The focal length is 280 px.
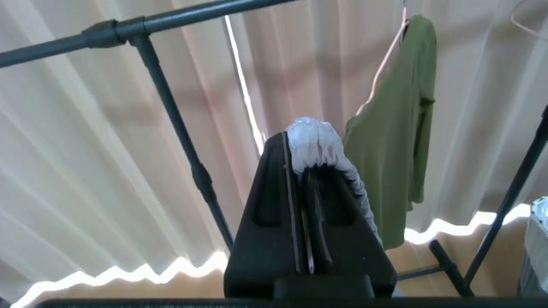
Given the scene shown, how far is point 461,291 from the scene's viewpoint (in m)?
0.999
